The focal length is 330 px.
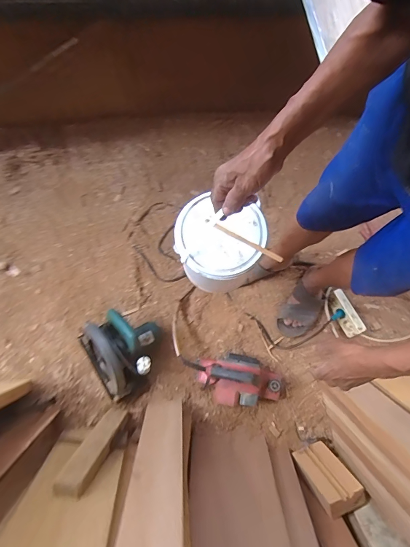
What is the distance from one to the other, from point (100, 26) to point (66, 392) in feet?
3.456

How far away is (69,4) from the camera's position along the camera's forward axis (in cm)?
73.1

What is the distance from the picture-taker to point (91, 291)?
1.157 meters

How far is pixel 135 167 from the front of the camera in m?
1.283

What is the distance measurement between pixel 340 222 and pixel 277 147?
371 millimetres

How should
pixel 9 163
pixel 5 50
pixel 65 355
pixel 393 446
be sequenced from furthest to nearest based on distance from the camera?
pixel 9 163 → pixel 65 355 → pixel 5 50 → pixel 393 446

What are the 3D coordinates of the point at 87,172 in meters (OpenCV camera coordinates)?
(-0.474, -0.406, 1.291)

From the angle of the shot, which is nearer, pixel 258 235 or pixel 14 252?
pixel 258 235

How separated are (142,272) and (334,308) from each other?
671 millimetres

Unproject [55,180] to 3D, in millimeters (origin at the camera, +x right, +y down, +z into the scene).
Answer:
(-593, -367, 1268)

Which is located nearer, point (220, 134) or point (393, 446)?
point (393, 446)

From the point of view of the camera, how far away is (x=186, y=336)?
111.2 cm

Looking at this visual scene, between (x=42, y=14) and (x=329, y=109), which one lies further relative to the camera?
(x=42, y=14)

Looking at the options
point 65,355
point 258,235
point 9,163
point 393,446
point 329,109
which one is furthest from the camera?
point 9,163

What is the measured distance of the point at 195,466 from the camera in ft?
2.903

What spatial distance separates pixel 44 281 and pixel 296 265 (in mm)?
899

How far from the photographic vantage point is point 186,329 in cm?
111.3

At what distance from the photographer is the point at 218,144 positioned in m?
1.322

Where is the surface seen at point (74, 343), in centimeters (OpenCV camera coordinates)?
(-43.5, 23.2, 108.1)

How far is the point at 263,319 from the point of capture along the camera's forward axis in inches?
45.45

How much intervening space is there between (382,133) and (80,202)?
3.434 ft

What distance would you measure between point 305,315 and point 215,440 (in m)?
0.486

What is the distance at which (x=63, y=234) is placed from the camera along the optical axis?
1213 mm
